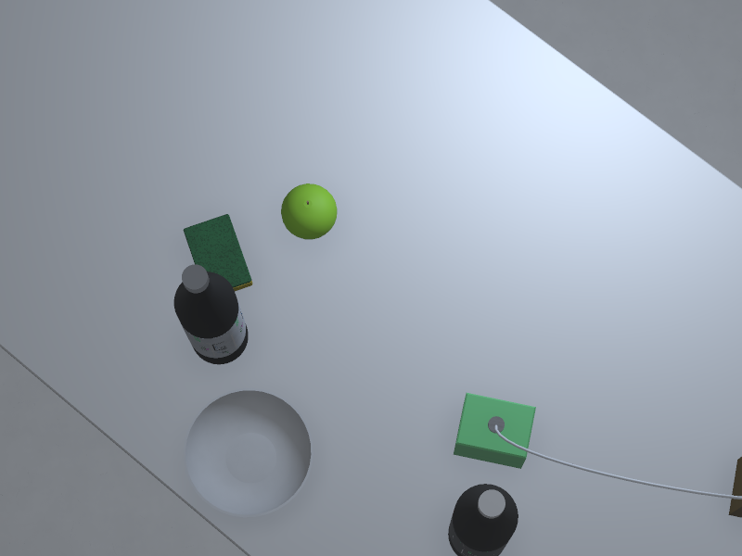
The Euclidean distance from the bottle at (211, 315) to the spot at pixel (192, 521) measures 1.00 m.
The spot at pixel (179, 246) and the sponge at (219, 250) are 0.06 m apart.
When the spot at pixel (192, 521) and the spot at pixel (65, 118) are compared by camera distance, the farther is the spot at pixel (192, 521).
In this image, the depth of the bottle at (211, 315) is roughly 2.02 m.
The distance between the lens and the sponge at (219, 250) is 2.24 m.
